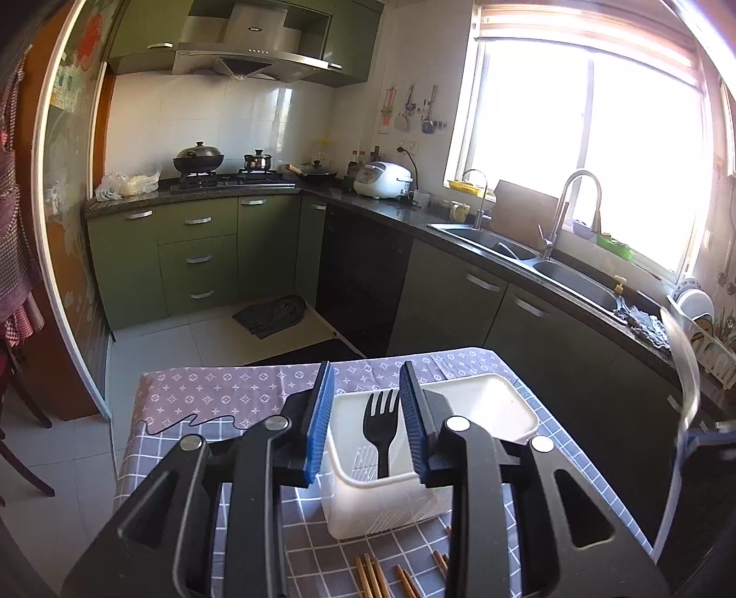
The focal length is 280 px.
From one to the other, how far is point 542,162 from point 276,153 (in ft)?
5.854

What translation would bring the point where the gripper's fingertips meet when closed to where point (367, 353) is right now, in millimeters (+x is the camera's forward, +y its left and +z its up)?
(1297, -9, -227)

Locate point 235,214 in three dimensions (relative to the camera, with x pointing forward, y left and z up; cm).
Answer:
(139.2, 71.4, 47.8)

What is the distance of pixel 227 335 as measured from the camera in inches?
59.39

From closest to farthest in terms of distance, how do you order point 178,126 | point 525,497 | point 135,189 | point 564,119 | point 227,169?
1. point 525,497
2. point 564,119
3. point 135,189
4. point 178,126
5. point 227,169

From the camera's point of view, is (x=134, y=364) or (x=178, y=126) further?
(x=178, y=126)

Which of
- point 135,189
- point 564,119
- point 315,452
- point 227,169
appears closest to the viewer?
point 315,452

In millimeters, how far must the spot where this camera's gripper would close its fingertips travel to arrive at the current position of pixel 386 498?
78

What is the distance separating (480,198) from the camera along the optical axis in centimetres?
132.7

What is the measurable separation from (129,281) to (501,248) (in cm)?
181.6

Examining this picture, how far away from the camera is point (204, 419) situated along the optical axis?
11.20 inches

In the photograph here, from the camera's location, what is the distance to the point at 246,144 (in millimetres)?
1670

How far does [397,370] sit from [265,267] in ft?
4.781

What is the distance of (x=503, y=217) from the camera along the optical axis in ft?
3.942

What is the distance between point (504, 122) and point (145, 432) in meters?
1.811

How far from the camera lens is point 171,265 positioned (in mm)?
1271

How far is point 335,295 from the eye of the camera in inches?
60.49

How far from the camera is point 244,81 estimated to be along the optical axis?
1398 mm

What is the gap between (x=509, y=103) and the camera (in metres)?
1.128

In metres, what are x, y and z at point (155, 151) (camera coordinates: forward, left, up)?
(1.253, 1.357, 0.970)

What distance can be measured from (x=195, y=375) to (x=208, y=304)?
1.393m

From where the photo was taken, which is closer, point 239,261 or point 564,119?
point 564,119

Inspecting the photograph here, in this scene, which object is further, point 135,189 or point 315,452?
point 135,189

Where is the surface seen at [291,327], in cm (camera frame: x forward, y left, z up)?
(169.3, 45.5, -15.8)

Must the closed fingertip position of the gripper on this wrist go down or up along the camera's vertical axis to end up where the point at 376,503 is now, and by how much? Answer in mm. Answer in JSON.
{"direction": "down", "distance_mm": 84}

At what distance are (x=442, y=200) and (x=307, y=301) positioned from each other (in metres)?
1.041

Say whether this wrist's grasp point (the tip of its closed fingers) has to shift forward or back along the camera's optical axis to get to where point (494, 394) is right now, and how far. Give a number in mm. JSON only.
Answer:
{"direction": "forward", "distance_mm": 68}
